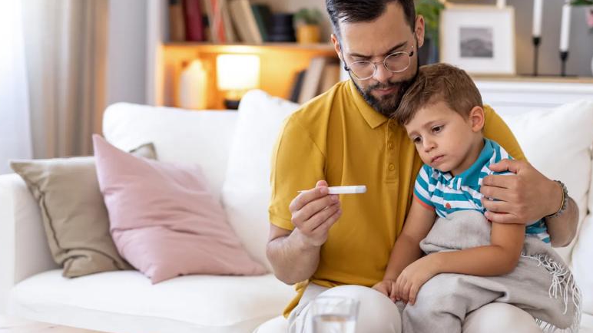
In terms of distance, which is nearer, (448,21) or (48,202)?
(48,202)

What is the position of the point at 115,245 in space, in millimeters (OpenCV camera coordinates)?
(-483, 210, 2369)

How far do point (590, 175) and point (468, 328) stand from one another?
2.73ft

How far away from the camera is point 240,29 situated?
159 inches

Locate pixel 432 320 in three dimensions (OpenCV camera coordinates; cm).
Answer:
(23, 26, 152)

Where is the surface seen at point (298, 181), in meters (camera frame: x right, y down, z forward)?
(0.00, 0.03, 1.70)

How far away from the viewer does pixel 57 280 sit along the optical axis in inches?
88.8

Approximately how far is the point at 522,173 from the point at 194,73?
2.65 meters

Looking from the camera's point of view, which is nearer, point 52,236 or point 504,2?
point 52,236

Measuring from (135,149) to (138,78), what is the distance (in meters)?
1.52

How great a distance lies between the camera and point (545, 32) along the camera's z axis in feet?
12.8

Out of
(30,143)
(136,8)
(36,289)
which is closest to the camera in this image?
(36,289)

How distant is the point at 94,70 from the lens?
11.8ft

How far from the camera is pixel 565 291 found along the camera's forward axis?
1629 mm

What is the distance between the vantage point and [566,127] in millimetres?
2188

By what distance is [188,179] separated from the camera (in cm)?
253

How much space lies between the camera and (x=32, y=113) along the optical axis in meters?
3.31

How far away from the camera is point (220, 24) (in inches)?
158

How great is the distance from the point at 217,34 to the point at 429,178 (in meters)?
2.48

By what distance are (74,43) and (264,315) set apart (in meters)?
1.79

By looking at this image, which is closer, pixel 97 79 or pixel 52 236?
pixel 52 236

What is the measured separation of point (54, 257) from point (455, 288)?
3.95ft

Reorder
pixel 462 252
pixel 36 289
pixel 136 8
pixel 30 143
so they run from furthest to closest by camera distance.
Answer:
1. pixel 136 8
2. pixel 30 143
3. pixel 36 289
4. pixel 462 252
